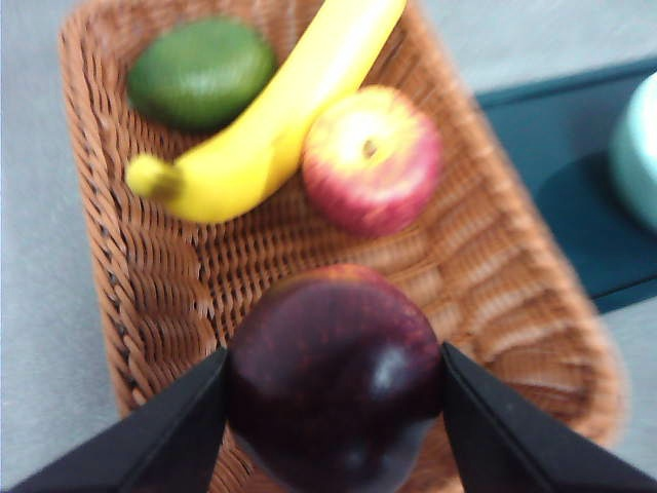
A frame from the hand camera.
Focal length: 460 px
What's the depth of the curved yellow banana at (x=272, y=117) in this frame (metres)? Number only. 0.237
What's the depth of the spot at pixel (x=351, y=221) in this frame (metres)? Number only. 0.217
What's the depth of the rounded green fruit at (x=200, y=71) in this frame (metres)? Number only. 0.240
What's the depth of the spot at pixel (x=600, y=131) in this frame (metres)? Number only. 0.317
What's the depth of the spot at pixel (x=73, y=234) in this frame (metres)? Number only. 0.263
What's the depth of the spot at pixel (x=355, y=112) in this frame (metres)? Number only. 0.216
